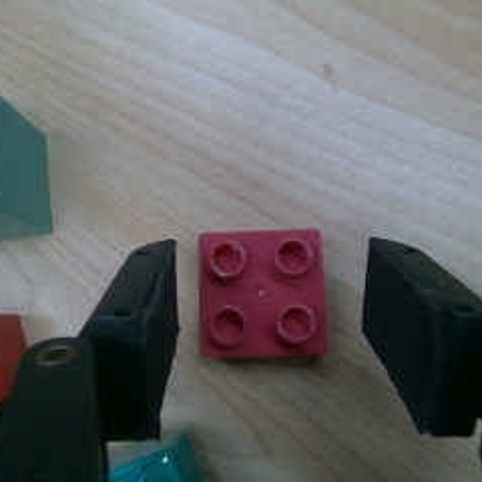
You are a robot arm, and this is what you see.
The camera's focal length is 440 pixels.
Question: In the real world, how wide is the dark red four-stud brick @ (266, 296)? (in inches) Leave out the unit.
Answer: 1.2

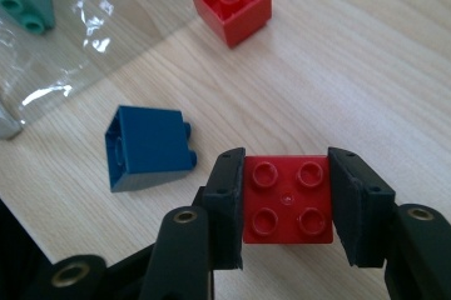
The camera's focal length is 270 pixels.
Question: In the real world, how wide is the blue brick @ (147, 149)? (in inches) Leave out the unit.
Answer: 1.6

